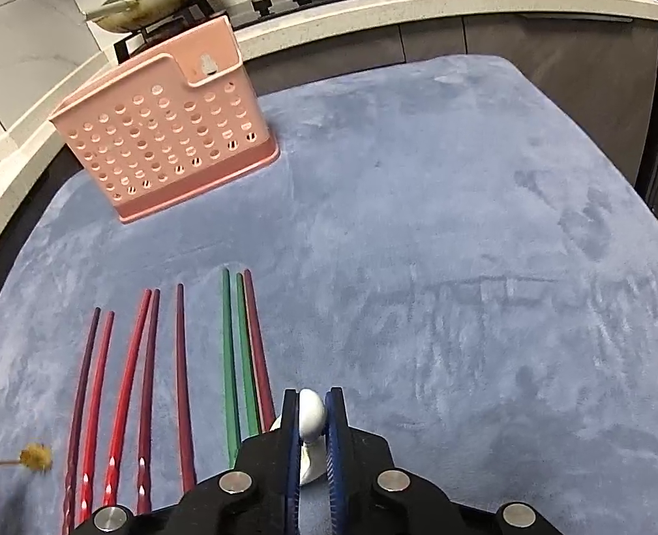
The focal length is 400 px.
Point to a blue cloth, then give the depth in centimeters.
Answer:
(475,257), 25.2 centimeters

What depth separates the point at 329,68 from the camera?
0.668 meters

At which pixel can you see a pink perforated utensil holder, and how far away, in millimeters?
[175,139], 343 millimeters

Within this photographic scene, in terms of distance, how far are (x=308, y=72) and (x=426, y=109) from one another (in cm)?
36.4

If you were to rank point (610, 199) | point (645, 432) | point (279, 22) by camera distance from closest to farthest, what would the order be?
point (645, 432) < point (610, 199) < point (279, 22)

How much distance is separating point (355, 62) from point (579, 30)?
0.470 metres

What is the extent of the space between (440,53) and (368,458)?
747mm

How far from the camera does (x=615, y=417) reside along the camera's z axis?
16.0 centimetres

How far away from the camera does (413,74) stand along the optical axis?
0.455m

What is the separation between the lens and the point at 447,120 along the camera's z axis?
36.7cm

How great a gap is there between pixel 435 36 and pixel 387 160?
0.455 meters

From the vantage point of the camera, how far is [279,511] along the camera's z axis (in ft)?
0.211

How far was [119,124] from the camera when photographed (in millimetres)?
315

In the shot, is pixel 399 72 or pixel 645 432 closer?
pixel 645 432

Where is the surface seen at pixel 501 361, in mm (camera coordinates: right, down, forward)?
(95, 50, 202)

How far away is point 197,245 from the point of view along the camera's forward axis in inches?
13.11

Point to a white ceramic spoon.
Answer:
[312, 417]

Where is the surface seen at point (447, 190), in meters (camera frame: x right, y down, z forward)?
(0.092, -0.060, 0.301)

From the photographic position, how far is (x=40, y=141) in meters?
0.622

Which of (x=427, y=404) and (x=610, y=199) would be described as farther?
(x=610, y=199)
